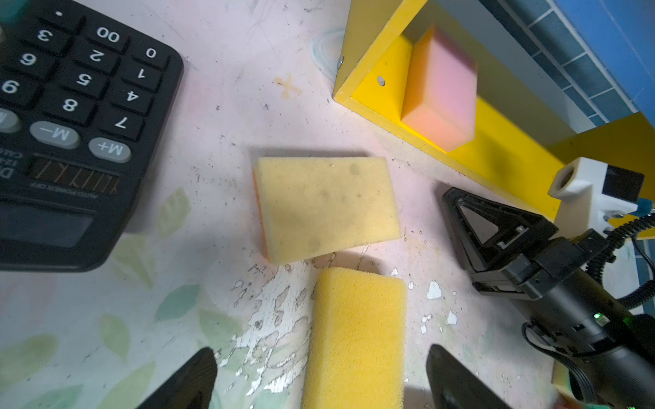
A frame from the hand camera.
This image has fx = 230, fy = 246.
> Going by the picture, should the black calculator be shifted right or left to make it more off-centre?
left
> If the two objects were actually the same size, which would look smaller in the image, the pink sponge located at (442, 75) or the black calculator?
the pink sponge
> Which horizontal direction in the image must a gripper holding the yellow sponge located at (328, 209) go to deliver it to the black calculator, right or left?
left
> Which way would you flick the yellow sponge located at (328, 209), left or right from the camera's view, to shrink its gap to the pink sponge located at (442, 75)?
right
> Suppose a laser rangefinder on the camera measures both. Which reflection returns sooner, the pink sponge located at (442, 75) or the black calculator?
the black calculator
